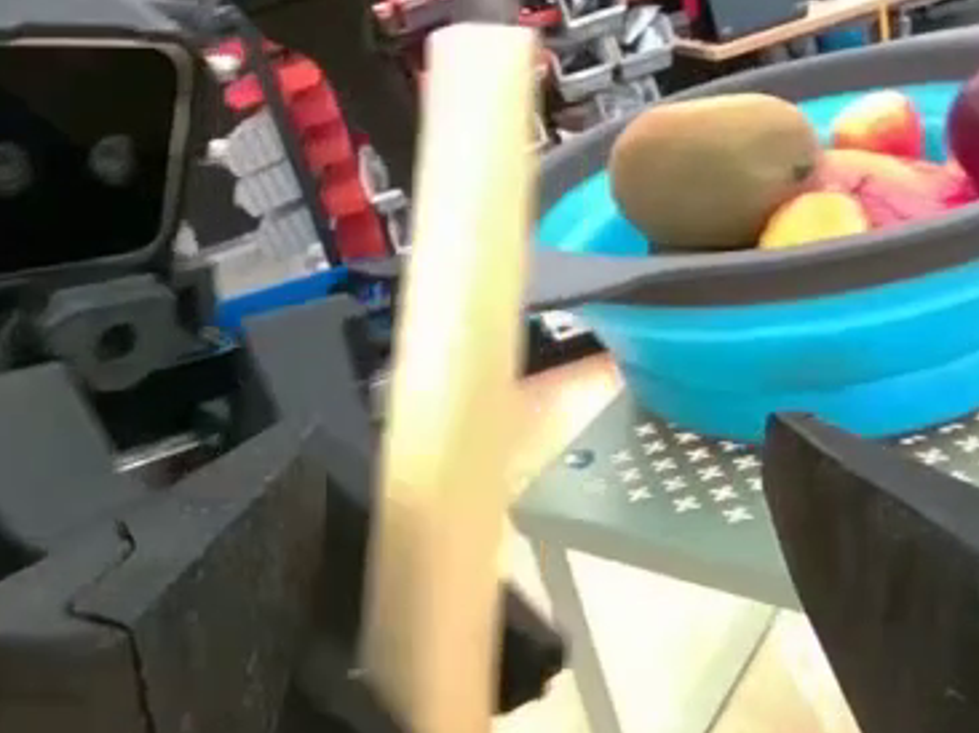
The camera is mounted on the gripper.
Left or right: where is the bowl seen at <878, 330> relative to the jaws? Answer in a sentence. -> The side of the gripper that the bowl seen at <878, 330> is on is the right.
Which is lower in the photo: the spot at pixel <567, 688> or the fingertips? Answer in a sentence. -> In the photo, the spot at pixel <567, 688> appears lower than the fingertips.
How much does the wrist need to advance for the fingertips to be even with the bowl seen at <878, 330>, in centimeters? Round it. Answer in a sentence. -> Along the gripper's pointing direction, the bowl seen at <878, 330> lies ahead of the fingertips by 10 cm.
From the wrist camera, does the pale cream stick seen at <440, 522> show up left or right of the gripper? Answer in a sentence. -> Relative to the end effector, the pale cream stick seen at <440, 522> falls on the left.
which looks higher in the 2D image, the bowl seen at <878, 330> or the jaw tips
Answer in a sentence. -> The bowl seen at <878, 330> is higher in the 2D image.
